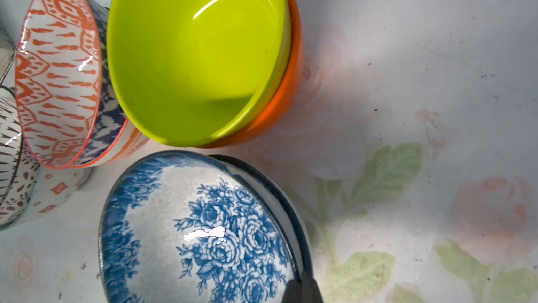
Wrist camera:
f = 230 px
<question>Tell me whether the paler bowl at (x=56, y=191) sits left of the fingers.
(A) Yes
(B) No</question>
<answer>A</answer>
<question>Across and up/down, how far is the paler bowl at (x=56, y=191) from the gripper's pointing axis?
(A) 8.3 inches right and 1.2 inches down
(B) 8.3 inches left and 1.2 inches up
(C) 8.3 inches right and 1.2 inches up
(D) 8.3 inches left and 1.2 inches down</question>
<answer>D</answer>
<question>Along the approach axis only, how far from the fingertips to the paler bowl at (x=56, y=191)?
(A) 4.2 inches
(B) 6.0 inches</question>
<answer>A</answer>
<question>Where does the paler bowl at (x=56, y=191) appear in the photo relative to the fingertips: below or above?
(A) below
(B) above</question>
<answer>B</answer>
